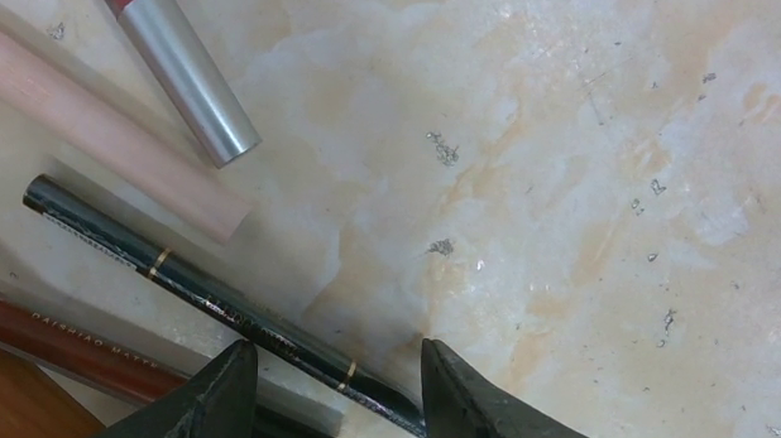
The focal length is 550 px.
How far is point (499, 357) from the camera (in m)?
0.15
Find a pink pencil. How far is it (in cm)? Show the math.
Pixel: (25, 76)
Edge pixels: (19, 109), (49, 65)
Span in pixels = √((49 - 19)² + (109 - 65)²) = 53 px
Actual span ≈ 1.3 cm
Depth = focal length × actual span / span in pixels = 550 × 1.3 / 53 = 13.5 cm
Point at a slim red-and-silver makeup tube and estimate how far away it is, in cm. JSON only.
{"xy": [148, 10], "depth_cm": 11.8}
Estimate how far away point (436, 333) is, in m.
0.15
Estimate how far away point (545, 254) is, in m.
0.15
